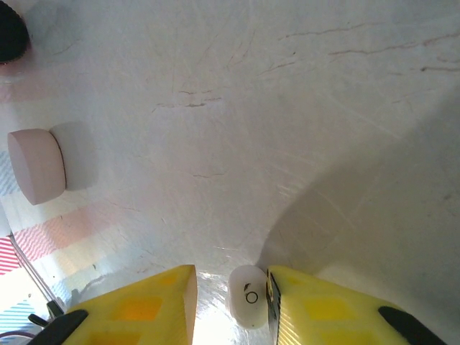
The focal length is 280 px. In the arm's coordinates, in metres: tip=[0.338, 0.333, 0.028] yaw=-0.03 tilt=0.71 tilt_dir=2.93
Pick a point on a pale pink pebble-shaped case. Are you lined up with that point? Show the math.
Pale pink pebble-shaped case: at (36, 156)
Going straight down, the gripper lands at: (246, 267)
Gap right in the picture ≈ -0.174 m
Gap up in the picture ≈ 0.012 m
Picture right, in the arm's axes = (cos(yaw), sin(yaw)) = (cos(-0.03), sin(-0.03)) = (1.000, -0.030)
Picture up, in the arm's axes = (-sin(yaw), cos(yaw)) = (0.030, 1.000)
Move = gap right × picture right + gap up × picture up = -0.174 × (1.000, -0.030) + 0.012 × (0.030, 1.000) = (-0.174, 0.017) m
Goal = tip + move = (0.338, 0.333) + (-0.174, 0.017) = (0.164, 0.350) m
Distance to move = √((-0.174)² + 0.017²) = 0.175 m
Lined up (within 0.02 m)? 0.175 ≥ 0.02, so no
